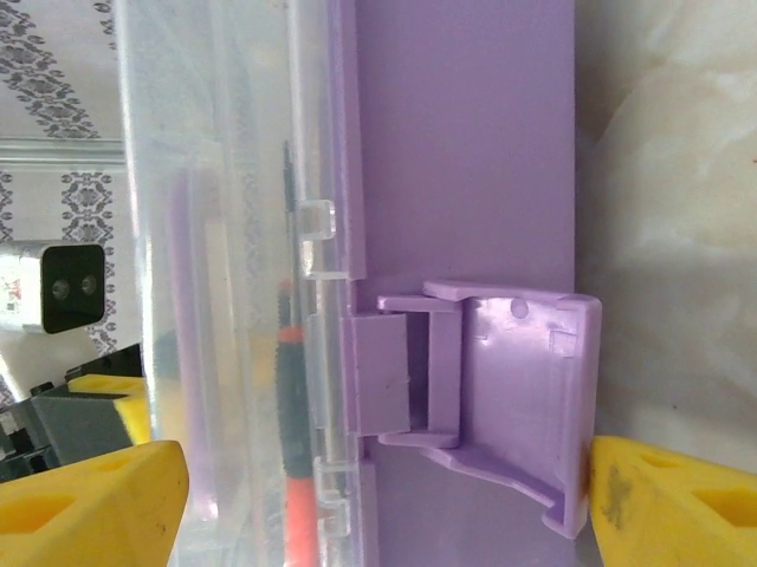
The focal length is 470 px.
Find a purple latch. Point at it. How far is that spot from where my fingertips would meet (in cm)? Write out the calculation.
Where the fingertips would meet: pixel (381, 464), depth ≈ 9.3 cm
Purple latch: pixel (522, 347), depth ≈ 9.6 cm
Forward = object depth − fingertip depth = 9.6 − 9.3 = 0.3 cm
Right of the fingertips ≈ 2.9 cm
Down from the fingertips ≈ -2.3 cm
Total distance = √(forward² + right² + down²) = √(0.3² + 2.9² + (-2.3)²) = 3.7 cm
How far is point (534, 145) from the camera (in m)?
0.114
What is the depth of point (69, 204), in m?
0.716
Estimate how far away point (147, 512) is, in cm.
7.9
